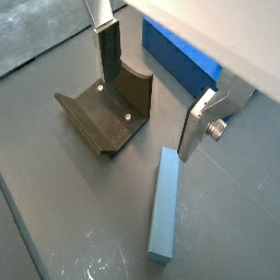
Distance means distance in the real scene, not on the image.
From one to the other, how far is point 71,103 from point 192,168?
0.213 m

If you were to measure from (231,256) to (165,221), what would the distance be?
3.84 inches

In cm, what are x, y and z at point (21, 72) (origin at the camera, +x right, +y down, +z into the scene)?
(-24.3, -10.6, 35.5)

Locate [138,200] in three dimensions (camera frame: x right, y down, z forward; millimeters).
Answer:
(2, 64, 241)

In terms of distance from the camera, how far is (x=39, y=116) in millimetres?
305

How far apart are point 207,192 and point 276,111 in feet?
0.650

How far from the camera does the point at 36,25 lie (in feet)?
1.213

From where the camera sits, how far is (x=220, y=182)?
254mm

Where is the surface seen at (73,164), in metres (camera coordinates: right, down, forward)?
(-0.098, 0.029, 0.264)

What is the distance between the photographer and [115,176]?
25.6 cm

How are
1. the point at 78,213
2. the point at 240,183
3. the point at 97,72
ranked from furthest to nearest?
the point at 97,72
the point at 240,183
the point at 78,213

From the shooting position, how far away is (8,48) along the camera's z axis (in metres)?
0.345

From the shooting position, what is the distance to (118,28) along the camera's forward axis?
0.158m

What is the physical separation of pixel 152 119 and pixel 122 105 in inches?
2.23

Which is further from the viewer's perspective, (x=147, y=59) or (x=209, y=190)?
(x=147, y=59)

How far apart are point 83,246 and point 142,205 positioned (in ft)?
0.282

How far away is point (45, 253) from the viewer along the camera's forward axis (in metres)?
0.211

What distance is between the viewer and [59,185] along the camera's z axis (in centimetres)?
24.9

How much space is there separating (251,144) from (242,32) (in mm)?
276

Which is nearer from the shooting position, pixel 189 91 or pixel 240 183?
pixel 240 183

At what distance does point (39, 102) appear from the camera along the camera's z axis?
319 mm

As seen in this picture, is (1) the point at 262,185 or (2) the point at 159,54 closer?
(1) the point at 262,185

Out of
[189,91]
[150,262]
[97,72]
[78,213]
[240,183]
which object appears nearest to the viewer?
[150,262]
